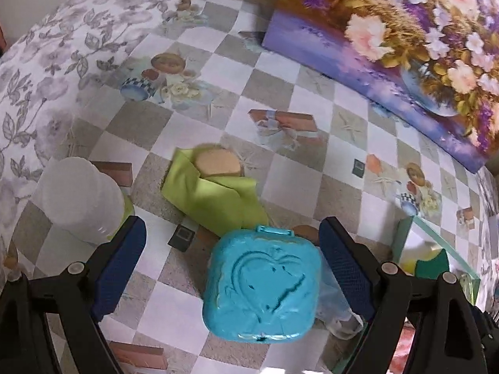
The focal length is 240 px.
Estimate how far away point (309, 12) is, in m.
0.299
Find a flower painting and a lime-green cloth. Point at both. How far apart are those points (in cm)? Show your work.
Flower painting: pixel (406, 3), depth ≈ 22.7 cm
Lime-green cloth: pixel (215, 194), depth ≈ 21.4 cm
Gap in the image plane ≈ 37.8 cm
Depth gap = 22.7 - 21.4 = 1.3 cm
Distance = √(gap in the image plane² + depth gap²) = √(37.8² + 1.3²) = 37.8 cm
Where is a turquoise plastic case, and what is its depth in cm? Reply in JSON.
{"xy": [263, 283], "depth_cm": 14.0}
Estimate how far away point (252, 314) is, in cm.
13.0
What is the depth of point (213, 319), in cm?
12.7
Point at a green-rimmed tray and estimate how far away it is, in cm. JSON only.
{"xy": [401, 230], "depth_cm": 25.0}
